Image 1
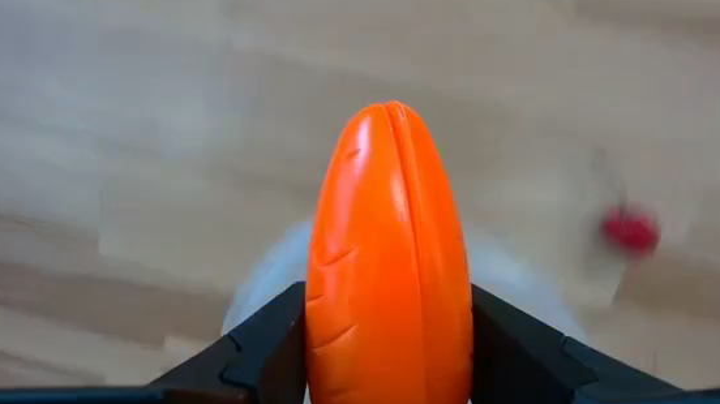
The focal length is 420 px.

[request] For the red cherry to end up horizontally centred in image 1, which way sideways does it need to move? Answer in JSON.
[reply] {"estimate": "left"}
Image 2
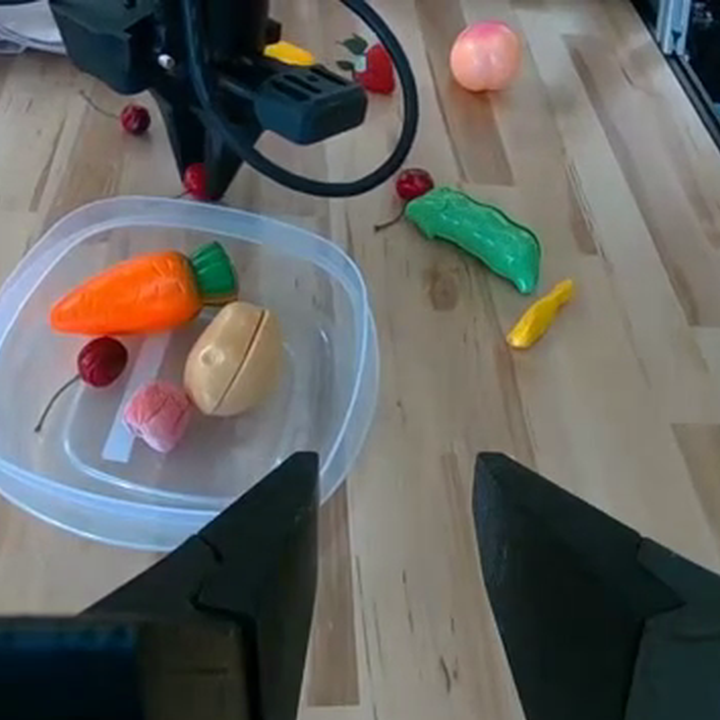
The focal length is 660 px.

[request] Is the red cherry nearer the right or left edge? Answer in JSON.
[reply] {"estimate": "left"}
